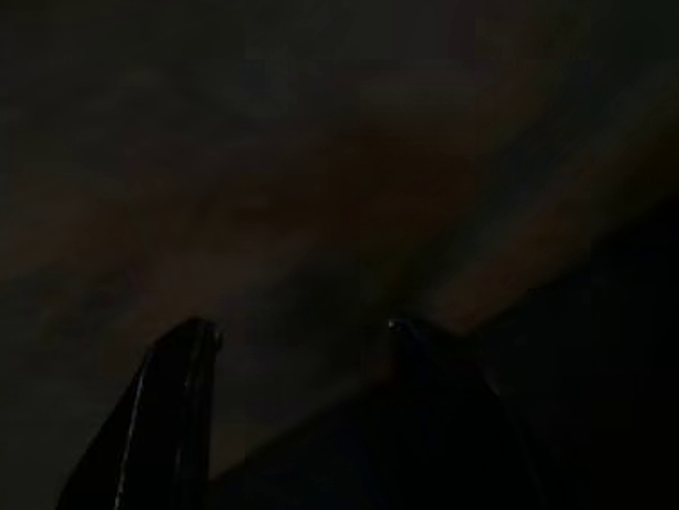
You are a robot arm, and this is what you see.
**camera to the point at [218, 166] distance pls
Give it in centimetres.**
Close to 18.1 cm.

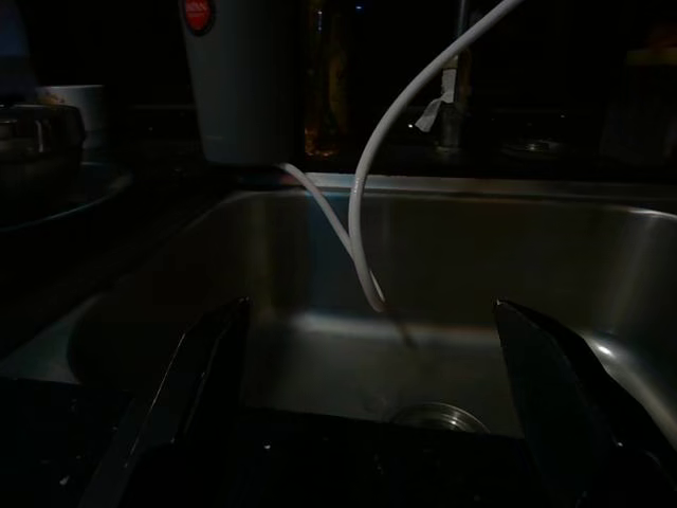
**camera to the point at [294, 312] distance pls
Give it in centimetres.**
Close to 55.7 cm.

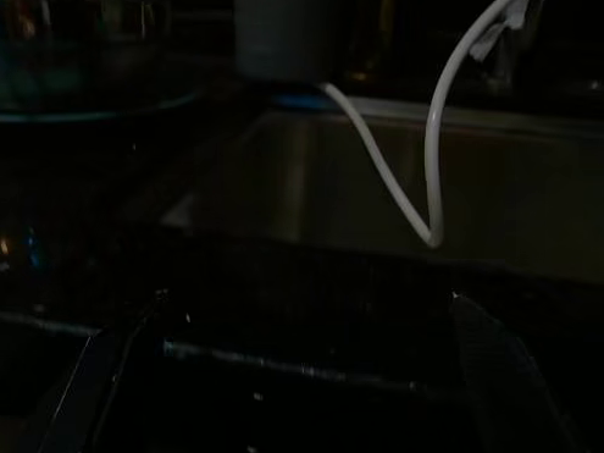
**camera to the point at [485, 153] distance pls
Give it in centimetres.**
Close to 55.6 cm.

